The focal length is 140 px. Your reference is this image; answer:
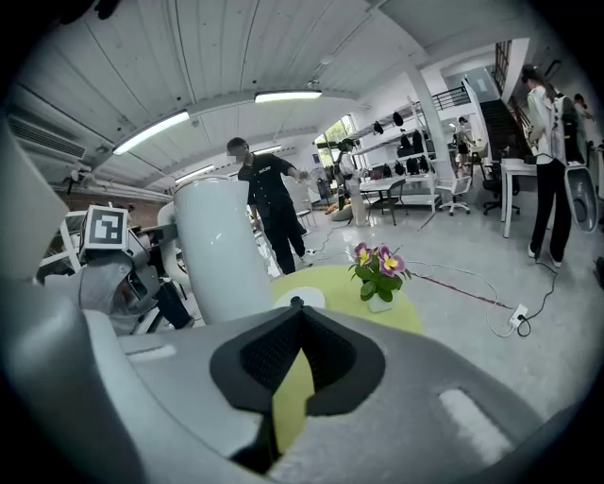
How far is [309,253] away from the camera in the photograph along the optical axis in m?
2.149

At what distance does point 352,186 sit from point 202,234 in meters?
2.483

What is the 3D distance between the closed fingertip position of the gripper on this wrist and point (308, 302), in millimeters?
253

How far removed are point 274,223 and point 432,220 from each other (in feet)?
7.466

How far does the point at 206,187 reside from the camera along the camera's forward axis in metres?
0.192

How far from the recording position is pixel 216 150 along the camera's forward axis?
304.8cm

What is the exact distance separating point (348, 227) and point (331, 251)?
2.957 feet

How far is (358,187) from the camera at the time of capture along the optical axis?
2.300 meters

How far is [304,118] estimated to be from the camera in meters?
3.171

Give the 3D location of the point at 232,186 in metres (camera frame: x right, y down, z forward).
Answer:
(-0.121, -0.088, 0.224)

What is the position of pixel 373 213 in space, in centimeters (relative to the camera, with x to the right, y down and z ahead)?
(155.6, -54.3, 295.3)

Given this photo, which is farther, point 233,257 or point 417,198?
point 417,198

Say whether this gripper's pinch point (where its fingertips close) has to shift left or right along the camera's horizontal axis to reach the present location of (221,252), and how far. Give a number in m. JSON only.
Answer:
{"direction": "left", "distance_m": 0.119}

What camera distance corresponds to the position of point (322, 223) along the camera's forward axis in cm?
346.3

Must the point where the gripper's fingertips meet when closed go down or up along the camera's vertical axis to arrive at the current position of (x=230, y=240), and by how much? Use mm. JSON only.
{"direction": "up", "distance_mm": 48}

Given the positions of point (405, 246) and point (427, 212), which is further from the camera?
point (427, 212)

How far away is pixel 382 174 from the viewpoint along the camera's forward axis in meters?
2.467

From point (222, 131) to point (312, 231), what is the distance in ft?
9.959

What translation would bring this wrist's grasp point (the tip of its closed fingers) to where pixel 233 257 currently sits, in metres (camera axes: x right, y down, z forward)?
(-0.103, -0.021, 0.106)

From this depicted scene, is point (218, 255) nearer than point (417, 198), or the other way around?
point (218, 255)

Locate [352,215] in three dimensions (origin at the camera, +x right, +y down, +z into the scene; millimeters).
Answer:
(1138, -520, 3160)

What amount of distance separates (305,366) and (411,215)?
110.20 inches

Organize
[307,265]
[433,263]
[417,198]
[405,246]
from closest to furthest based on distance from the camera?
[433,263]
[405,246]
[307,265]
[417,198]

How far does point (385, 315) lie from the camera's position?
24.7 centimetres

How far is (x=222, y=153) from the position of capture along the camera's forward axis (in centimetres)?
313.6

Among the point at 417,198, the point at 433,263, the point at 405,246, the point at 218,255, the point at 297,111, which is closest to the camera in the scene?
the point at 218,255

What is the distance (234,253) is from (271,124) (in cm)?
403.2
